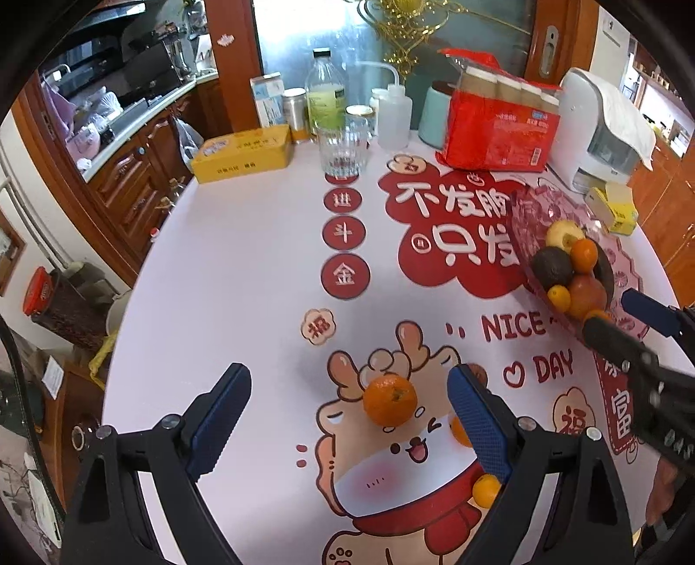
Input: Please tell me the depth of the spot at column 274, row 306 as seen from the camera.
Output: about 28 cm
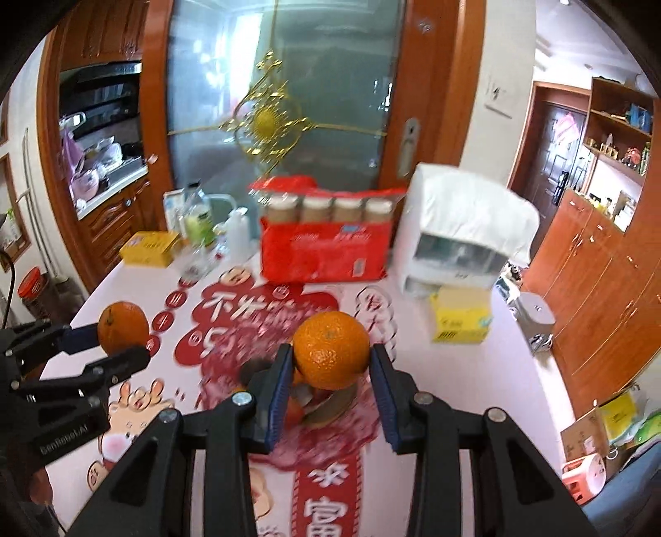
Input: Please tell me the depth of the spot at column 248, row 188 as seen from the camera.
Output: about 65 cm
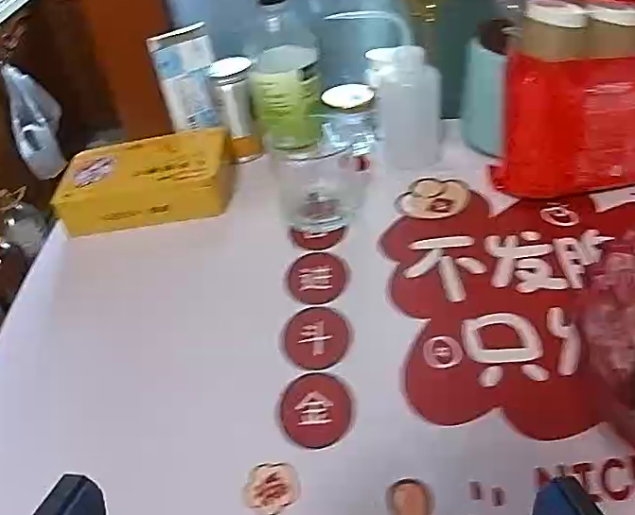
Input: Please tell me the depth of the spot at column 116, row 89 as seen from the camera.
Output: about 67 cm
